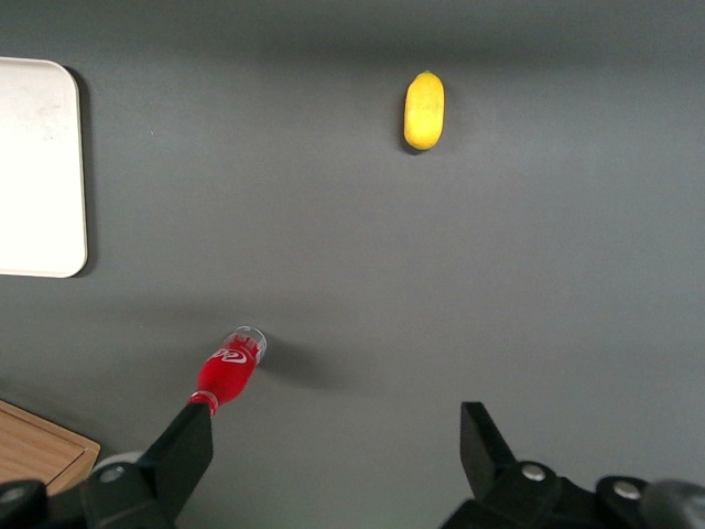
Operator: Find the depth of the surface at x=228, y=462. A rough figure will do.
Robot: Looks like 62 cm.
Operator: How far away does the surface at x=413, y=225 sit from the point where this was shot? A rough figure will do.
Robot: About 56 cm.
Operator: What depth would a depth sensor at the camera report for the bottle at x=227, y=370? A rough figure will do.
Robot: Approximately 46 cm.
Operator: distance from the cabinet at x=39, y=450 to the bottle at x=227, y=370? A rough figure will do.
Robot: My estimate is 32 cm.
